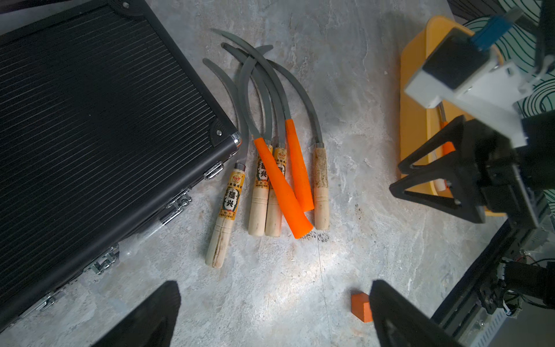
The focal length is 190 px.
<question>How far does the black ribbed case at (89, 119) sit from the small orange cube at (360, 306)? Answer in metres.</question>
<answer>0.431 m</answer>
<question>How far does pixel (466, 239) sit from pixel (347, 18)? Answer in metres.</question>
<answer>0.530 m</answer>
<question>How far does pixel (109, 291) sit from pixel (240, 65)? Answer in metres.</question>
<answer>0.343 m</answer>
